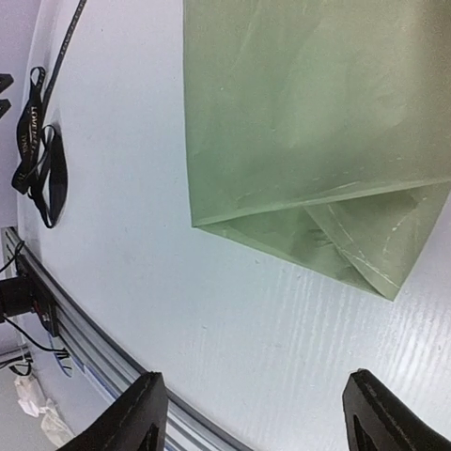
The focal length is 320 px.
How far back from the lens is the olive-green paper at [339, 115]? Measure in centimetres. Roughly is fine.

About 11 cm from the camera.

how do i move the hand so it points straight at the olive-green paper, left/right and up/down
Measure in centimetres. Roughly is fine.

Move the gripper 3 cm to the right and 7 cm up.

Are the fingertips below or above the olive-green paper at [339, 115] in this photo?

The fingertips appear below the olive-green paper at [339, 115] in the photo.

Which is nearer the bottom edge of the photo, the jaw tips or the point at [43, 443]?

The point at [43, 443] is closer to the bottom edge than the jaw tips.

